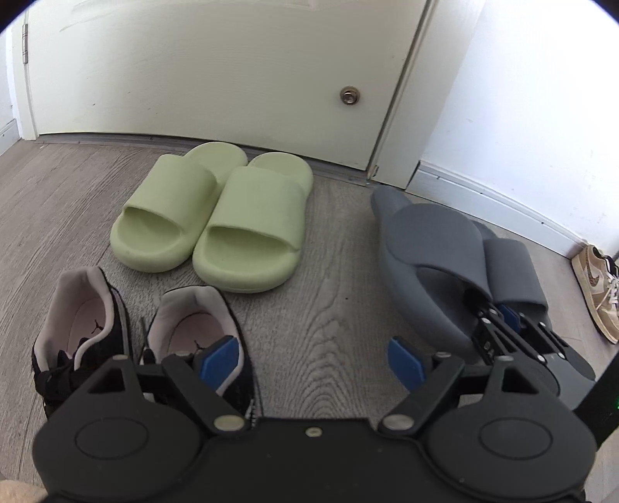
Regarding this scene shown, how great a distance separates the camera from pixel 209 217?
30.0cm

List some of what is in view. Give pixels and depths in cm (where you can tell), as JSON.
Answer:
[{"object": "grey slides", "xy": [433, 240], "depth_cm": 25.2}, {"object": "green slides", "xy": [217, 217], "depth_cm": 29.0}, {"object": "round metal knob", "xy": [349, 96], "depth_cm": 38.3}, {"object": "white door", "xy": [194, 77], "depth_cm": 36.8}, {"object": "tan sneaker", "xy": [596, 286]}]

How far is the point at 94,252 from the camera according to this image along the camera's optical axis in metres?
0.286

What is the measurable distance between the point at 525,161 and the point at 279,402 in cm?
56.1

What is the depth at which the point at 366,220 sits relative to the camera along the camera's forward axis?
42.3 centimetres

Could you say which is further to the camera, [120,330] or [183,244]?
[183,244]

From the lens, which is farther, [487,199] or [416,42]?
[487,199]

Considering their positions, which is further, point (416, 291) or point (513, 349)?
point (416, 291)

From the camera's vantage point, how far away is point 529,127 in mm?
361

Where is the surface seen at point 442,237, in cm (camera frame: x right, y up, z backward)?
(11.8, 2.9, -25.3)

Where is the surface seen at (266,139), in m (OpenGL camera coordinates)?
(-0.086, 0.221, -0.456)

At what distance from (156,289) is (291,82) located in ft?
1.143

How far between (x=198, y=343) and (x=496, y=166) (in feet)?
1.785

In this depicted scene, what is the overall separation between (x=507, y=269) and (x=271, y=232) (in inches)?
9.99

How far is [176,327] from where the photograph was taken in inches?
8.21

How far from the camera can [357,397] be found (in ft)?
0.844

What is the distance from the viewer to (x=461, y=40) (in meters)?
0.278

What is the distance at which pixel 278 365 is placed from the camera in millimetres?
262
